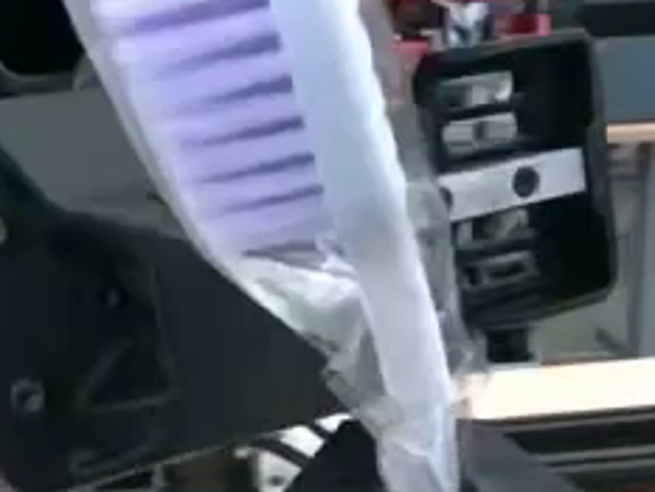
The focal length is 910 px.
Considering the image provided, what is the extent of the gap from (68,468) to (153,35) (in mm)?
74

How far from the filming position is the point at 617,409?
602 millimetres

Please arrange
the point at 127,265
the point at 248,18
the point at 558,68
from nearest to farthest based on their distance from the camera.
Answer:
the point at 248,18 → the point at 127,265 → the point at 558,68

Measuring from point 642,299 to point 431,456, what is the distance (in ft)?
8.230

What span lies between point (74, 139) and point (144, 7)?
0.171 feet

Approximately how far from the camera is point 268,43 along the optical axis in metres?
0.086

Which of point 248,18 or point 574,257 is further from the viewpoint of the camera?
point 574,257

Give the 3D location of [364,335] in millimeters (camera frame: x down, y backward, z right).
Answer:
(9, -88, 4)

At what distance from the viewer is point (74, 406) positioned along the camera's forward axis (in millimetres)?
134

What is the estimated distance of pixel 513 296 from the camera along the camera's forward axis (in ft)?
0.629

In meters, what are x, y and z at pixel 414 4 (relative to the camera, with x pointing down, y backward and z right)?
(-0.524, -2.010, 0.189)

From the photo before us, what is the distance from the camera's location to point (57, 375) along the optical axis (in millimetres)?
133

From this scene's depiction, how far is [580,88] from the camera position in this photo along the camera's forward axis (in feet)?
0.607

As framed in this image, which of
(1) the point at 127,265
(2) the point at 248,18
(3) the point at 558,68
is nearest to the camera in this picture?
(2) the point at 248,18

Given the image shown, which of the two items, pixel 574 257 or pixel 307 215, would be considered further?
pixel 574 257

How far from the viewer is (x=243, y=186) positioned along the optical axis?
3.56 inches

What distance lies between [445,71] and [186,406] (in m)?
0.084

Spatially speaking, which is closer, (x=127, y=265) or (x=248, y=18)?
(x=248, y=18)

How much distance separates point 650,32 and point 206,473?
184.8 cm

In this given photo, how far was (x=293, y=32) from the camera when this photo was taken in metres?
0.084

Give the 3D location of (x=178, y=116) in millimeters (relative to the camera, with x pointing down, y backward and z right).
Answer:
(-13, -90, -15)

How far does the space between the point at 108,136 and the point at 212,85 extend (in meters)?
0.053

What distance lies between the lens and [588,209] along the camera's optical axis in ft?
0.623
